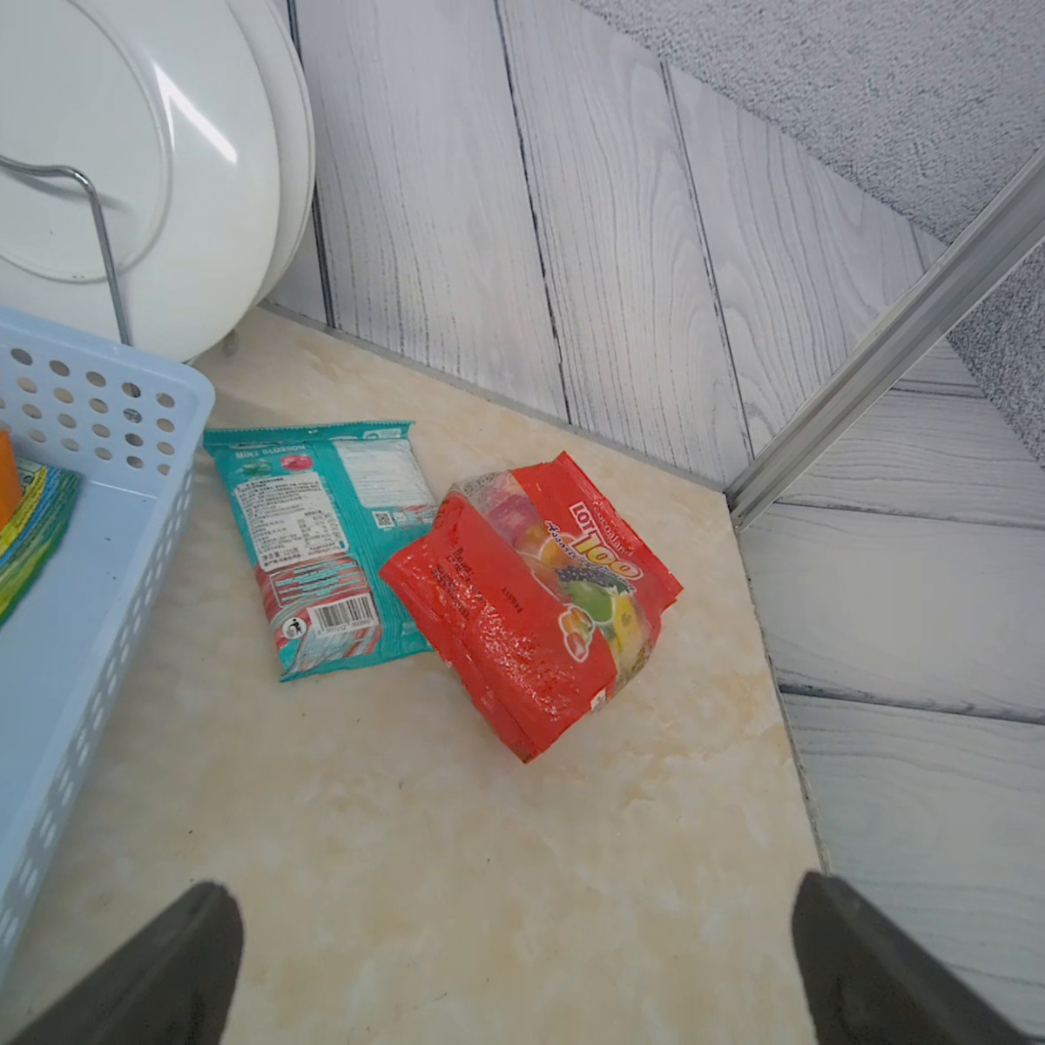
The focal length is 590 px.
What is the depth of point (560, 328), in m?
0.475
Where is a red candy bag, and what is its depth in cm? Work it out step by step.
Position in the image: (535, 589)
Endpoints: (446, 495), (616, 691)
Span in pixels = √((616 - 446)² + (691 - 495)²) = 259 px
Actual span ≈ 14.4 cm
Distance from the camera = focal length · actual span / span in pixels = 590 · 14.4 / 259 = 32.8 cm
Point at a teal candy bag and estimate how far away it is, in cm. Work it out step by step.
Position in the image: (332, 502)
Endpoints: (304, 427), (382, 662)
Span in pixels = √((382 - 304)² + (662 - 427)²) = 248 px
Actual span ≈ 15.4 cm
Distance from the camera = focal length · actual span / span in pixels = 590 · 15.4 / 248 = 36.6 cm
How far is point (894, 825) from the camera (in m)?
0.411
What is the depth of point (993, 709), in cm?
37.8
